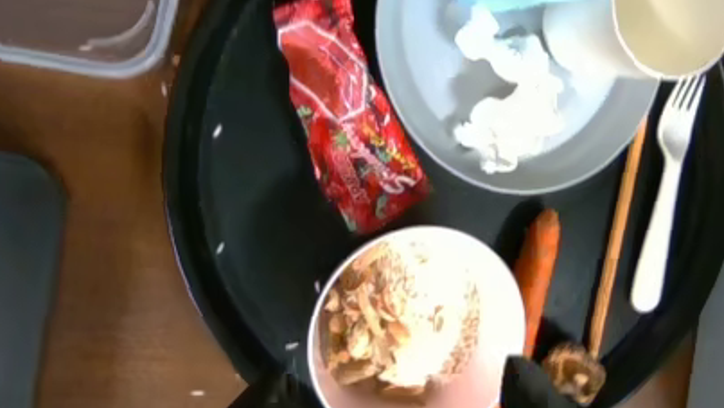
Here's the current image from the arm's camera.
Query: Less than 55 centimeters from the camera: is that where the point at (239,248) is?
Result: Yes
Query: the depth at the point at (315,358)? In cm, please. Number only.
Result: 30.3
Query: Can you see whether the point at (214,74) or the point at (663,403) is farther from the camera?
Result: point at (663,403)
Query: What's the camera depth reading for the point at (450,27)? In cm, please. Number only.
Result: 33.6
Query: Work out how far the point at (200,13) is from the camera's viewpoint. In cm, please. Number only.
Result: 29.6
Query: Please report the distance between the lens and the point at (342,186). In cm, please. Number only.
Result: 33.2
